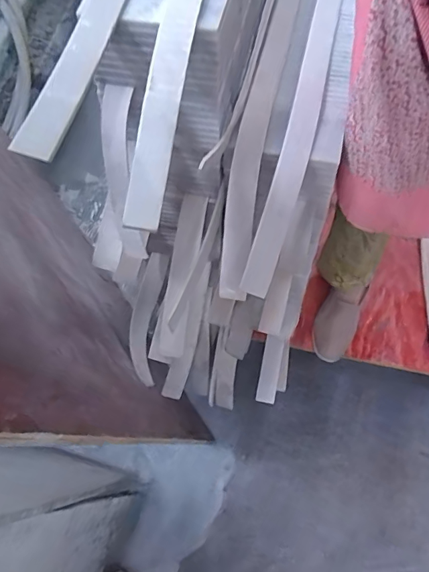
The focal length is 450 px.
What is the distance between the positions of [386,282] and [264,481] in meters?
0.55

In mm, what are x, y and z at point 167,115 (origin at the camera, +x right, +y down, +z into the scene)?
(-45, -163, 437)

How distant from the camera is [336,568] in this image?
38.24 inches

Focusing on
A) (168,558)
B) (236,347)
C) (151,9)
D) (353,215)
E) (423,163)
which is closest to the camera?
(151,9)

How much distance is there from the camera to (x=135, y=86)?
0.53 meters

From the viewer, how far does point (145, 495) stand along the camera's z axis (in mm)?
1071

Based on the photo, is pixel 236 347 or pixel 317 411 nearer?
pixel 236 347

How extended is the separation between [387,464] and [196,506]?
0.47 metres

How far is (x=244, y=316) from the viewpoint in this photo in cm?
82.2

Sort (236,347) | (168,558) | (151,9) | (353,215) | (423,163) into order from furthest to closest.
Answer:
(168,558)
(236,347)
(353,215)
(423,163)
(151,9)

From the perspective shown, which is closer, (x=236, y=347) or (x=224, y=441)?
(x=236, y=347)

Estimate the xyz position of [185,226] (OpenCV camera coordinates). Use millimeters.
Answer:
(-41, -83, 633)

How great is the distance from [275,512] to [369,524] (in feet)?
0.71

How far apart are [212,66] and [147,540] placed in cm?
100.5

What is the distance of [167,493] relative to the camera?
3.522 ft

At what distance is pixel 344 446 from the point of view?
1.06 meters

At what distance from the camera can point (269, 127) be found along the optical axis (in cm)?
59.2

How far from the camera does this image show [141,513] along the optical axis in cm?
105.1

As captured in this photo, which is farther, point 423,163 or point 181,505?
point 181,505

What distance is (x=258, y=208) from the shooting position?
0.57 m

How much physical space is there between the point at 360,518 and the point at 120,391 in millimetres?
751

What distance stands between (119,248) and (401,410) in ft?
2.78

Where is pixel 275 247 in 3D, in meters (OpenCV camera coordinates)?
(0.074, -0.047, 0.546)
